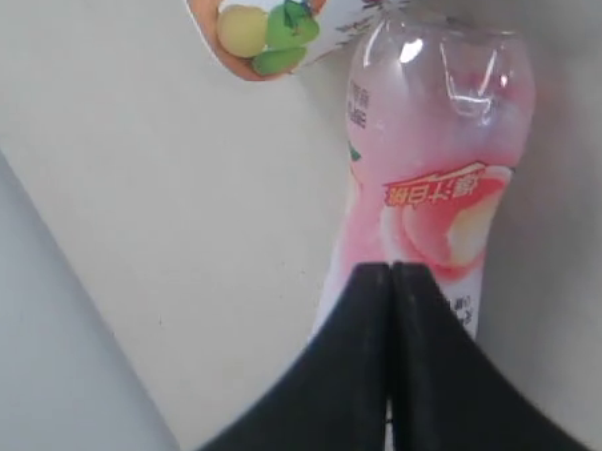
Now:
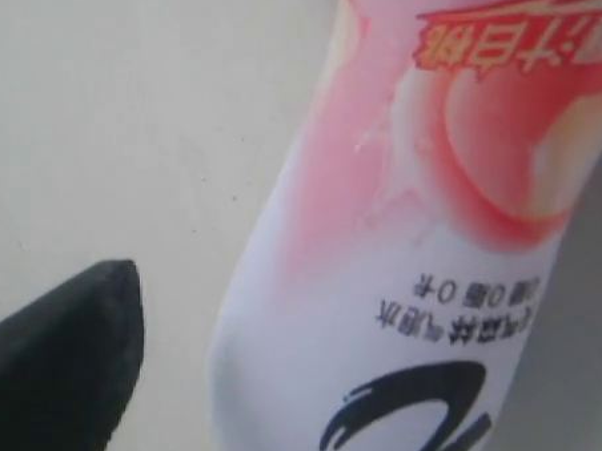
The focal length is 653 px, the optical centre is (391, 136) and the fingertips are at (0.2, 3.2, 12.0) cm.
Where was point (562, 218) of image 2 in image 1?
[474, 265]
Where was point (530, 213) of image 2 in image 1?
[453, 264]
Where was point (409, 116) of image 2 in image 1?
[388, 226]
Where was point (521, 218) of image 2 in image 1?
[448, 267]
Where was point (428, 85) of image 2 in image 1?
[393, 213]
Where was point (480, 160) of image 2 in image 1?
[423, 242]
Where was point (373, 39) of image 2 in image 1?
[366, 193]
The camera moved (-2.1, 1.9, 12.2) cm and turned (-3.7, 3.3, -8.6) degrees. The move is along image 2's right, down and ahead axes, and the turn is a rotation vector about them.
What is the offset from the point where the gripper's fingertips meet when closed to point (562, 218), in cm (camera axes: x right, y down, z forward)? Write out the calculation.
Same point in image 1: (474, 265)
Lens distortion: small
With the camera's turn undone = (474, 265) rotated by (3.7, -3.3, 8.6) degrees = (419, 229)
Parallax in x = 419 - 562 = -143 px
Pixels from centre = 419 - 391 = 28 px
Depth = (focal length * move right - pixels from centre * move ahead) / parallax = (653 * (-2.1) - 28 * 12.2) / (-143) = (-1371.3 - 341.6) / (-143) = -1712.9 / (-143) = 12.0 cm
Right of the camera = (x - centre x) * depth / focal length = (562 - 391) * 12.0 / 653 = 3.1 cm
Down from the camera = (y - centre y) * depth / focal length = (218 - 136) * 12.0 / 653 = 1.5 cm
From the fingertips = (right, down, depth) - fingertips = (3.1, 1.5, 12.0) - (0.2, 3.2, 12.0) = (2.9, -1.7, 0.0) cm
Between the fingers? maybe
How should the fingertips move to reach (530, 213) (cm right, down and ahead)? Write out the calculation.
Same point in image 1: (453, 264)
Lens distortion: small
With the camera's turn undone = (453, 264) rotated by (3.7, -3.3, 8.6) degrees = (398, 225)
Parallax in x = 398 - 530 = -132 px
Pixels from centre = 398 - 391 = 7 px
Depth = (focal length * move right - pixels from centre * move ahead) / parallax = (653 * (-2.1) - 7 * 12.2) / (-132) = (-1371.3 - 85.4) / (-132) = -1456.7 / (-132) = 11.0 cm
Right of the camera = (x - centre x) * depth / focal length = (530 - 391) * 11.0 / 653 = 2.3 cm
Down from the camera = (y - centre y) * depth / focal length = (213 - 136) * 11.0 / 653 = 1.3 cm
From the fingertips = (right, down, depth) - fingertips = (2.3, 1.3, 11.0) - (0.2, 3.2, 12.0) = (2.1, -1.9, -1.0) cm
Between the fingers? no
